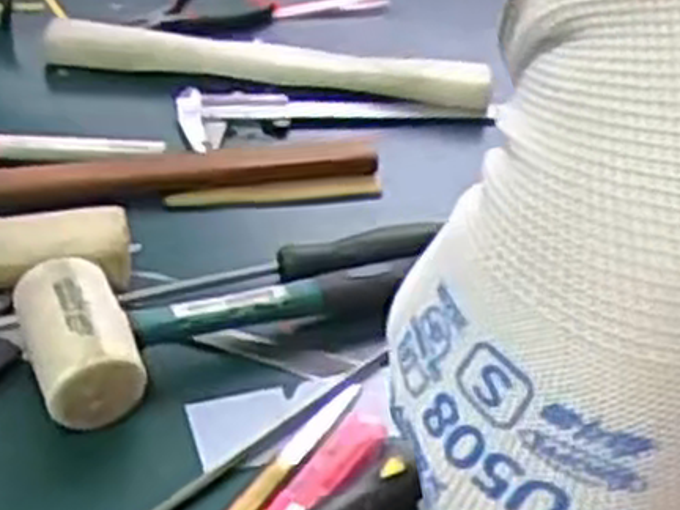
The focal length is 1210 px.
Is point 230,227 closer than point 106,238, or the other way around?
point 106,238

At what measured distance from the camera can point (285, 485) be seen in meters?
0.552

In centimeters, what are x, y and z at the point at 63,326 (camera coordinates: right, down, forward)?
(-12.7, 3.3, 56.2)

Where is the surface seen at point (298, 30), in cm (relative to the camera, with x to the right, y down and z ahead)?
(-3.1, -16.9, 90.4)

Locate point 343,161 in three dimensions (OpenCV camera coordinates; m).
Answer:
(0.002, -0.058, 0.743)

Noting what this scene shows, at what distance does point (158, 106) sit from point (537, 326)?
0.624 m

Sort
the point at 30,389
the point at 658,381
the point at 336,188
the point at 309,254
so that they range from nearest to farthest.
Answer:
the point at 658,381, the point at 30,389, the point at 309,254, the point at 336,188

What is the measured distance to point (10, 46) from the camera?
0.846m

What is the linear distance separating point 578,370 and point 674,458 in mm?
20

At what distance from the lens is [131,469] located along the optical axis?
0.575 metres

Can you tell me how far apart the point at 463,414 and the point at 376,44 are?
746mm

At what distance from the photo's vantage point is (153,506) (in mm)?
569

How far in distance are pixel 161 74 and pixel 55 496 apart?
1.134ft

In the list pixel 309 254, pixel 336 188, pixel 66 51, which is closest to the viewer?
pixel 309 254

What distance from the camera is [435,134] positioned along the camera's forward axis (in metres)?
0.795

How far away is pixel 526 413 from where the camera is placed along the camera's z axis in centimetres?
19.7

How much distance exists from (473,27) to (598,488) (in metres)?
0.779

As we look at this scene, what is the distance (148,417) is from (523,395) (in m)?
0.414

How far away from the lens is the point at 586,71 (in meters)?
0.193

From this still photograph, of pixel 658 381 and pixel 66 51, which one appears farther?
pixel 66 51

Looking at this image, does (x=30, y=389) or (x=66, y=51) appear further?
(x=66, y=51)

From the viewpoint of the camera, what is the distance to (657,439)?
0.186 metres

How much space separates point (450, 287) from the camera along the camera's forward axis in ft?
0.705
